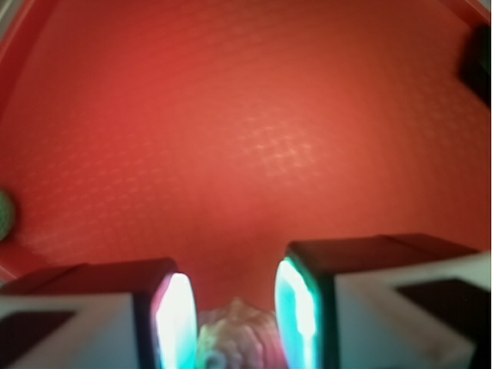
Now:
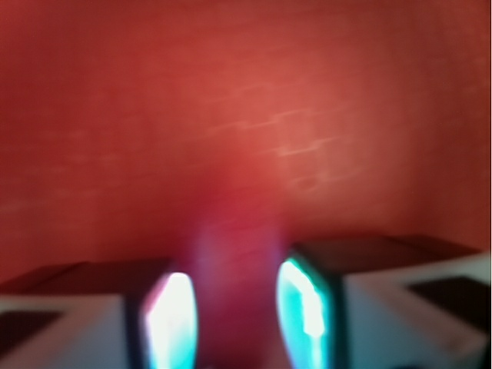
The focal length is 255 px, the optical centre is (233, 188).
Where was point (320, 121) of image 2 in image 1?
[319, 119]
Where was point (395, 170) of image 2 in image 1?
[359, 137]
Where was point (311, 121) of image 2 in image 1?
[314, 119]
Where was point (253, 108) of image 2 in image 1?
[285, 117]
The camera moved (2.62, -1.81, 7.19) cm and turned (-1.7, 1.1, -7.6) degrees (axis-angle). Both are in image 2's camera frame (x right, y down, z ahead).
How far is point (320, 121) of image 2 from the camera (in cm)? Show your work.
In image 1: (319, 119)
Lens distortion: small
Without the rotation = (319, 119) rotated by (1.7, -1.1, 7.6) degrees = (323, 123)
Disparity in x = 323 − 320 = 3 px, too small to triangulate
Depth ≈ 6.9 cm
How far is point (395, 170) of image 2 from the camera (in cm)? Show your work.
In image 1: (359, 137)
Lens distortion: too large to triangulate
Depth ≈ 6.8 cm
